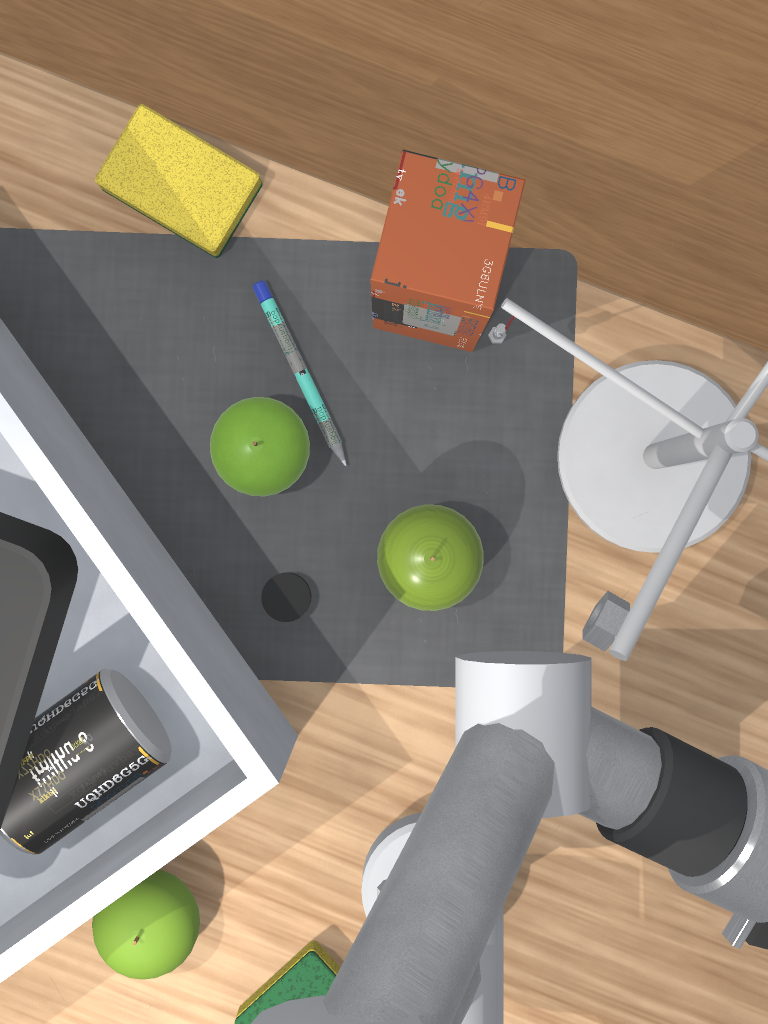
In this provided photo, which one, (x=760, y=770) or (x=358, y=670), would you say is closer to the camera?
(x=760, y=770)

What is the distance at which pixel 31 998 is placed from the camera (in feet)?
3.020

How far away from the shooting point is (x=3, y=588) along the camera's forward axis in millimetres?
811

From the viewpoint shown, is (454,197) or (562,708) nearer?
(562,708)

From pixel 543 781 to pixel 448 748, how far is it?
262mm

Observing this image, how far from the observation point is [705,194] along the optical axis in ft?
5.664

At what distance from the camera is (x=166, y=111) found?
5.666ft

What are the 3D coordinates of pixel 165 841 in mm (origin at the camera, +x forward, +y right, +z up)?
(751, -121, -183)

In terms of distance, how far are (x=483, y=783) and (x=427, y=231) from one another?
299 mm

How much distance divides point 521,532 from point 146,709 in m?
0.278

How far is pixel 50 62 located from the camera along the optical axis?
1728 millimetres

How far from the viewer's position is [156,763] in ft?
2.834

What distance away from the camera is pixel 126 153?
0.900m

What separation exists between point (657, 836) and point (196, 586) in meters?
0.366

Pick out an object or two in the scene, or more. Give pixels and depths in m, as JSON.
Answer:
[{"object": "can", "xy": [82, 760], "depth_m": 0.845}, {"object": "nut", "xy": [605, 621], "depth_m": 0.700}]

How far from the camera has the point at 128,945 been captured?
85.7 cm

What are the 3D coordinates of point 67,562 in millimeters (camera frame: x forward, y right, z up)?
(791, -185, -30)

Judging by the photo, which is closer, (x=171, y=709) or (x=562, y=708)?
(x=562, y=708)
